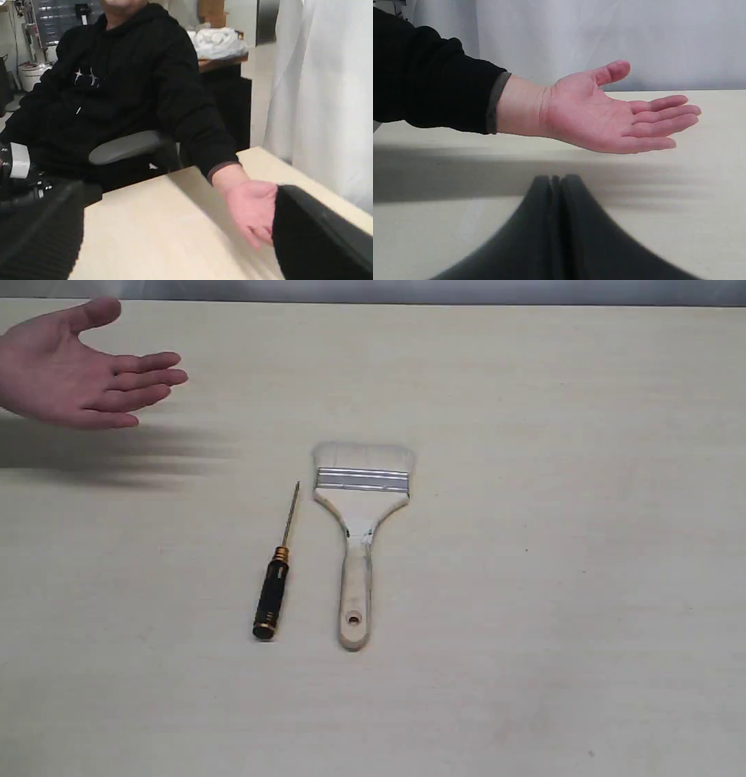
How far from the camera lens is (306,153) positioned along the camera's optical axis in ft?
2.988

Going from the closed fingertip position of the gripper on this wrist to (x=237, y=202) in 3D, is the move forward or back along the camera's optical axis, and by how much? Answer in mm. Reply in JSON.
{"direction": "forward", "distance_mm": 519}

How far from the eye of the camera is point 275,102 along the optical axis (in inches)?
37.84

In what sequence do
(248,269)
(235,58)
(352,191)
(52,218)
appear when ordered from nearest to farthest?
(52,218) < (248,269) < (352,191) < (235,58)

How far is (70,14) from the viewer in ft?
4.564

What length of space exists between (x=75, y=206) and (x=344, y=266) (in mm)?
75

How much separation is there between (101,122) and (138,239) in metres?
0.301

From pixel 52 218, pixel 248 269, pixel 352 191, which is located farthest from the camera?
pixel 352 191

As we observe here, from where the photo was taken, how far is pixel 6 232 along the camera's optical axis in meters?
0.081

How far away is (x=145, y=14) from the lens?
0.877m

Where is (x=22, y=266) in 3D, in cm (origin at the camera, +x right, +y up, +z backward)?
(-3.5, -2.7, -7.5)

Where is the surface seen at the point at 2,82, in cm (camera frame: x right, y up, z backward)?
(-158.1, 50.2, -295.1)

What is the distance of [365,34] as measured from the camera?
66.9cm

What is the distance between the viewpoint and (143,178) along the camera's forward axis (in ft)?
3.169

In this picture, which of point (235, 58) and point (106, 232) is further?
point (235, 58)

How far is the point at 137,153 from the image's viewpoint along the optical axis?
806 mm

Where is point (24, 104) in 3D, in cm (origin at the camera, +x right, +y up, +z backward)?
(-45.3, 10.1, -96.2)

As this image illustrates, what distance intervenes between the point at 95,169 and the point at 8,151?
0.459 metres

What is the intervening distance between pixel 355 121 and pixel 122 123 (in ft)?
1.731

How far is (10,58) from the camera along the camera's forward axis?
9.912 feet

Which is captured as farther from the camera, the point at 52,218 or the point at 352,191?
the point at 352,191

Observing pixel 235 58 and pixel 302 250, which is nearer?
pixel 302 250

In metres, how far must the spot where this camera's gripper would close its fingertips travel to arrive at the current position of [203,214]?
0.710

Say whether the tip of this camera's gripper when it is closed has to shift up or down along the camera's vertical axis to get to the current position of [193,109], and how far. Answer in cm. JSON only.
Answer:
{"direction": "up", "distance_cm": 9.3}

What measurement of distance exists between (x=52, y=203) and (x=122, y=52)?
806 mm

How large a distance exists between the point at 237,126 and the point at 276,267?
0.751m

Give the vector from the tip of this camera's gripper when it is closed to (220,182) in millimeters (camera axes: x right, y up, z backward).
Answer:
(69, -60, -568)
